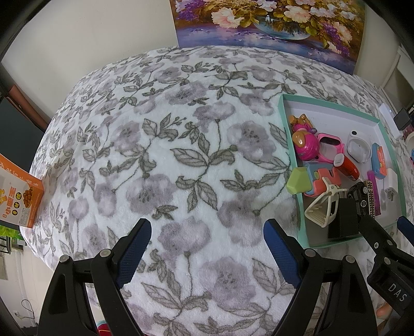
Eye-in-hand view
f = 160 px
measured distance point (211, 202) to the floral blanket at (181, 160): 7.5 cm
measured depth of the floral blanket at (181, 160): 22.5 cm
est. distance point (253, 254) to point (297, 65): 44.0 cm
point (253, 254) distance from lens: 16.9 cm
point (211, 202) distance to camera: 19.9 cm
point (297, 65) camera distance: 28.5 cm
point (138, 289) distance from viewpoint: 16.5 cm
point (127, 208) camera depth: 20.8 cm
